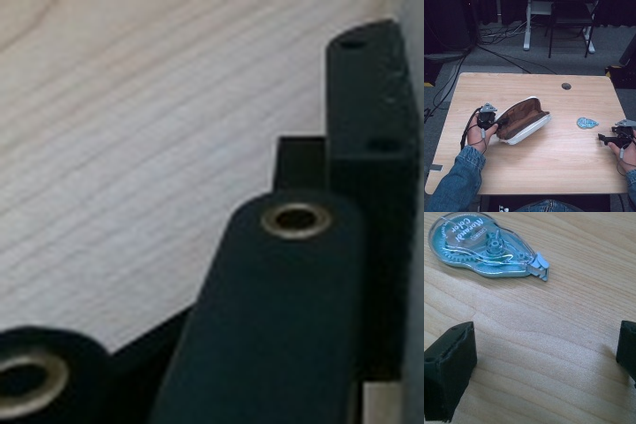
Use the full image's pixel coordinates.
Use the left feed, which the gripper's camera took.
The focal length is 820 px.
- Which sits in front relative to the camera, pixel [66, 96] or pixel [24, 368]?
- That's pixel [24, 368].
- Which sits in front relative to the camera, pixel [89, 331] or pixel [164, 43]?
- That's pixel [89, 331].
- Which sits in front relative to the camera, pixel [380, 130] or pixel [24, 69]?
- That's pixel [380, 130].
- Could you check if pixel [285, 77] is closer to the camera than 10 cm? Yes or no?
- no
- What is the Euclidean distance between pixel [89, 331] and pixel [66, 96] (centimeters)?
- It's about 5.3 cm.
